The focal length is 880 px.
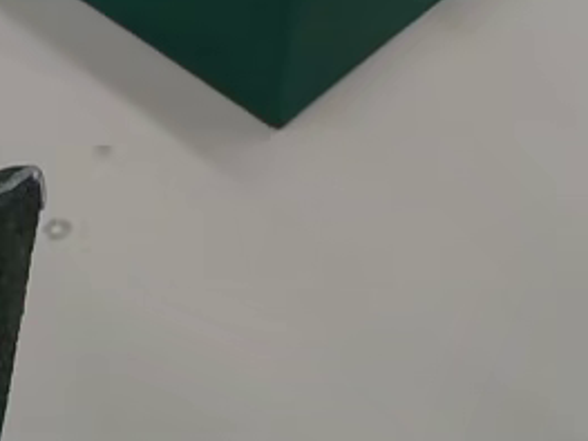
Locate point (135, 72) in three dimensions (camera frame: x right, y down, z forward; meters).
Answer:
(-0.050, -0.046, 0.271)

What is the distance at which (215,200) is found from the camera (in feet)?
0.799

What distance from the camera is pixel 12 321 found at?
9.2 centimetres

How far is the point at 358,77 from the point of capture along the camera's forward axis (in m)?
0.282

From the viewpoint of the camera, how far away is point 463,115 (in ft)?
0.893

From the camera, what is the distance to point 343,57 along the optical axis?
0.261 meters

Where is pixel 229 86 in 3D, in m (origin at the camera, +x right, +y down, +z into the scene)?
(-0.019, -0.040, 0.260)

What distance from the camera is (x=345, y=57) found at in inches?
10.33

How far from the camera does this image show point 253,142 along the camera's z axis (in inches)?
10.17

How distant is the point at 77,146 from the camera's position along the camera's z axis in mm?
250

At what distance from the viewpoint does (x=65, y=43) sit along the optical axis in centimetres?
27.4

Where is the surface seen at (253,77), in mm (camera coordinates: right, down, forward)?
(-11, -41, 249)
